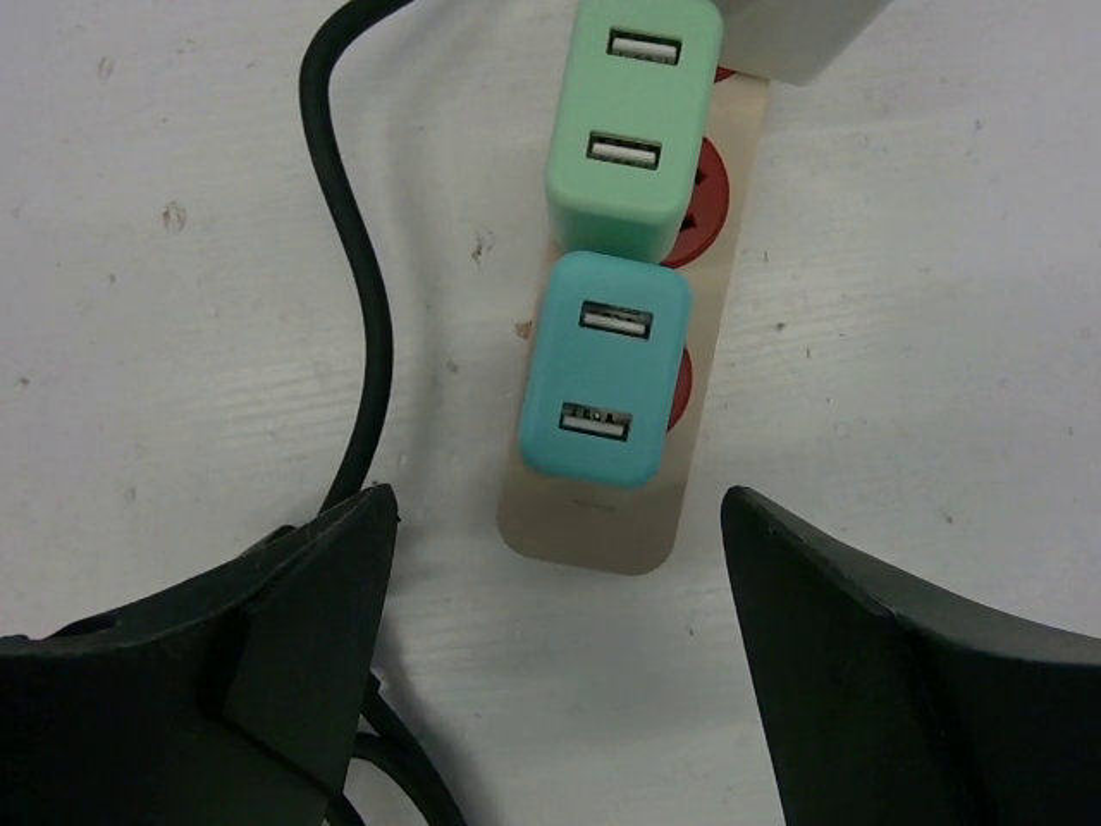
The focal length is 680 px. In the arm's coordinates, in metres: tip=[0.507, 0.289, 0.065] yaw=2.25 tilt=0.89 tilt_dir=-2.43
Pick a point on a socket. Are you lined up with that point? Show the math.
Socket: at (585, 530)
Spot straight below the gripper: (563, 494)
Error right in the image ≈ 0.005 m
Error up in the image ≈ -0.011 m
Image right, in the arm's axes = (cos(yaw), sin(yaw)) = (cos(2.25), sin(2.25)) = (-0.628, 0.778)
Image up, in the arm's axes = (-sin(yaw), cos(yaw)) = (-0.778, -0.628)
Move = error right * image right + error up * image up = 0.005 * (-0.628, 0.778) + (-0.011) * (-0.778, -0.628) = (0.005, 0.011) m
Target = tip + move = (0.507, 0.289) + (0.005, 0.011) = (0.512, 0.300) m
Length of the move = sqrt(0.005^2 + 0.011^2) = 0.012 m
Lined up (within 0.02 m)? 0.012 < 0.02, so yes
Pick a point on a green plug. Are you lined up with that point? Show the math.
Green plug: at (628, 121)
Spot straight below the gripper: (563, 494)
Error right in the image ≈ 0.014 m
Error up in the image ≈ 0.070 m
Image right, in the arm's axes = (cos(yaw), sin(yaw)) = (cos(2.25), sin(2.25)) = (-0.628, 0.778)
Image up, in the arm's axes = (-sin(yaw), cos(yaw)) = (-0.778, -0.628)
Move = error right * image right + error up * image up = 0.014 * (-0.628, 0.778) + 0.070 * (-0.778, -0.628) = (-0.063, -0.033) m
Target = tip + move = (0.507, 0.289) + (-0.063, -0.033) = (0.444, 0.256) m
Length of the move = sqrt((-0.063)^2 + (-0.033)^2) = 0.071 m
Lined up (within 0.02 m)? 0.071 >= 0.02, so no
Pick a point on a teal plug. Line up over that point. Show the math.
Teal plug: at (602, 372)
Spot straight below the gripper: (563, 494)
Error right in the image ≈ 0.009 m
Error up in the image ≈ 0.026 m
Image right, in the arm's axes = (cos(yaw), sin(yaw)) = (cos(2.25), sin(2.25)) = (-0.628, 0.778)
Image up, in the arm's axes = (-sin(yaw), cos(yaw)) = (-0.778, -0.628)
Move = error right * image right + error up * image up = 0.009 * (-0.628, 0.778) + 0.026 * (-0.778, -0.628) = (-0.026, -0.009) m
Target = tip + move = (0.507, 0.289) + (-0.026, -0.009) = (0.481, 0.280) m
Length of the move = sqrt((-0.026)^2 + (-0.009)^2) = 0.028 m
Lined up before moving (within 0.02 m)? 0.028 >= 0.02, so no
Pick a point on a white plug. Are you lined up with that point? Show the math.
White plug: at (800, 33)
Spot straight below the gripper: (563, 494)
Error right in the image ≈ 0.054 m
Error up in the image ≈ 0.105 m
Image right, in the arm's axes = (cos(yaw), sin(yaw)) = (cos(2.25), sin(2.25)) = (-0.628, 0.778)
Image up, in the arm's axes = (-sin(yaw), cos(yaw)) = (-0.778, -0.628)
Move = error right * image right + error up * image up = 0.054 * (-0.628, 0.778) + 0.105 * (-0.778, -0.628) = (-0.116, -0.024) m
Target = tip + move = (0.507, 0.289) + (-0.116, -0.024) = (0.391, 0.265) m
Length of the move = sqrt((-0.116)^2 + (-0.024)^2) = 0.118 m
Lined up (within 0.02 m)? 0.118 >= 0.02, so no
